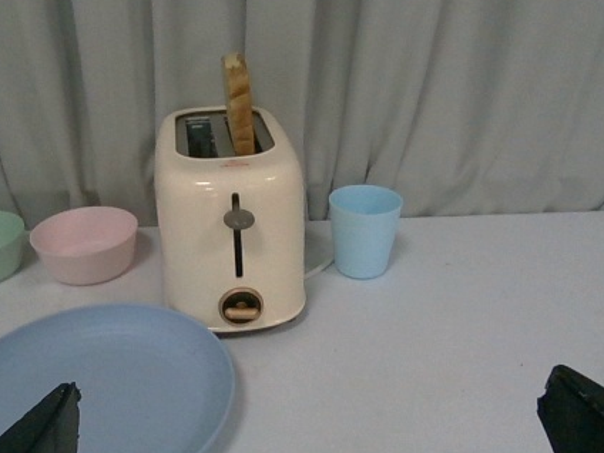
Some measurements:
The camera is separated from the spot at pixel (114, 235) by 0.663 meters.
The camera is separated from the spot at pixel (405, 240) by 0.710 meters.
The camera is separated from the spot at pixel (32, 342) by 0.483 meters.
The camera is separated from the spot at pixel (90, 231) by 0.666 meters.
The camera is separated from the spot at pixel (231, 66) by 0.519 meters.
